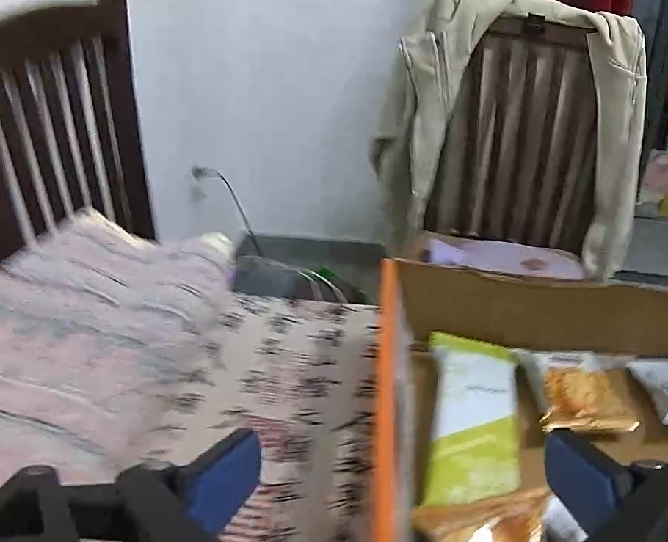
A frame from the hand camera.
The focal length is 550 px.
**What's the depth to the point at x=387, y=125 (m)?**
Roughly 1.111 m from the viewpoint.

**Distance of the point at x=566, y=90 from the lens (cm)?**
Maybe 98.3 cm.

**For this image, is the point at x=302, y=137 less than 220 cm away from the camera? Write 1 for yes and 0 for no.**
1

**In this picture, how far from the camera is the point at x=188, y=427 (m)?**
0.303 m or so.

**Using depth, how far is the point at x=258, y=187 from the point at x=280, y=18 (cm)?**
Approximately 52.0 cm.

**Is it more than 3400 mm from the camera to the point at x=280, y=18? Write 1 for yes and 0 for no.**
0

